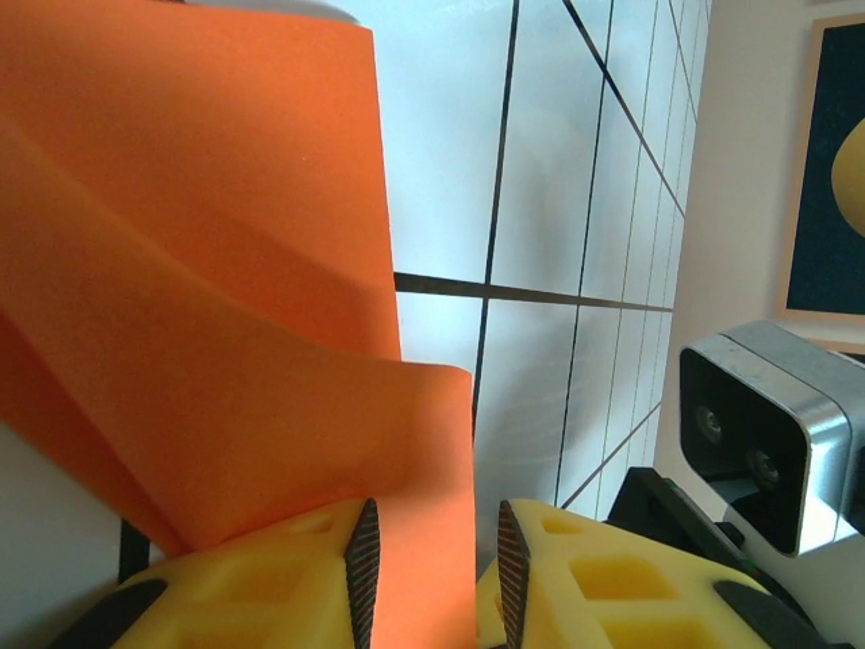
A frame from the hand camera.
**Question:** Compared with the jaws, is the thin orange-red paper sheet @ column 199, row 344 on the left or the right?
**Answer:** Left.

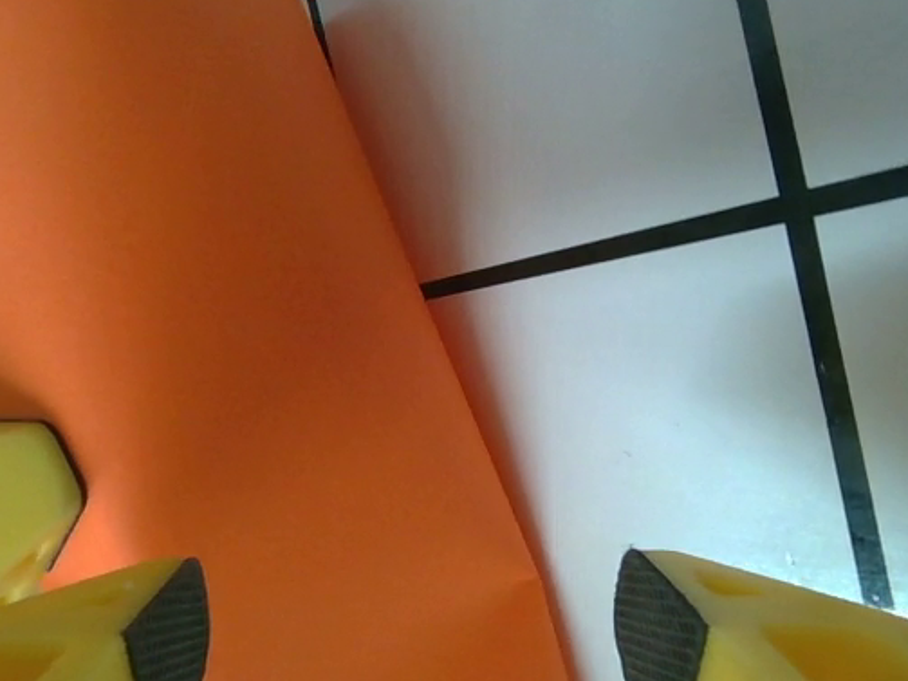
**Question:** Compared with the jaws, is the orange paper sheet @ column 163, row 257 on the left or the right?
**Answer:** Left.

